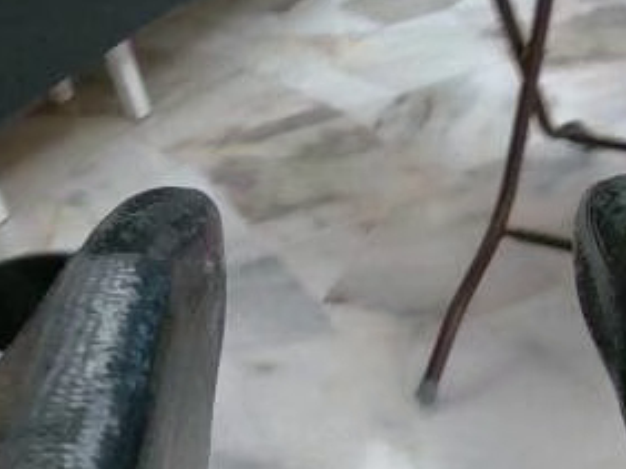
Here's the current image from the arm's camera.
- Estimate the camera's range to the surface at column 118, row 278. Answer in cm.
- 7.0 cm.
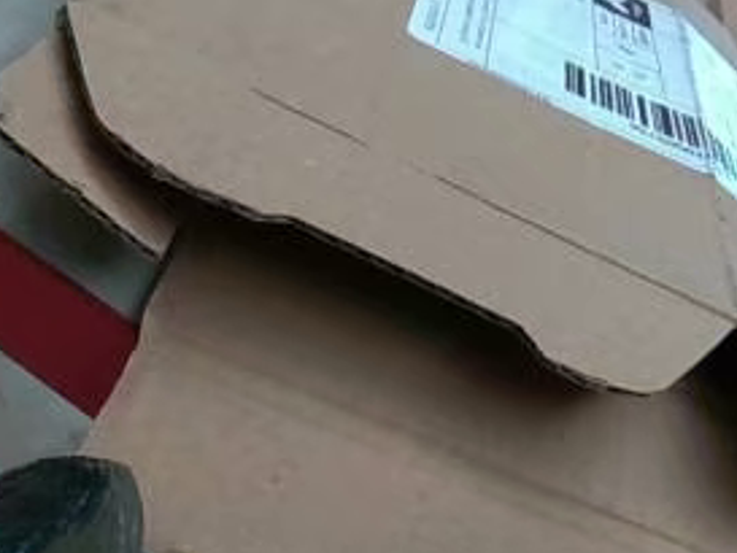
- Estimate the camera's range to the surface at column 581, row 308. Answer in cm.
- 14.7 cm.
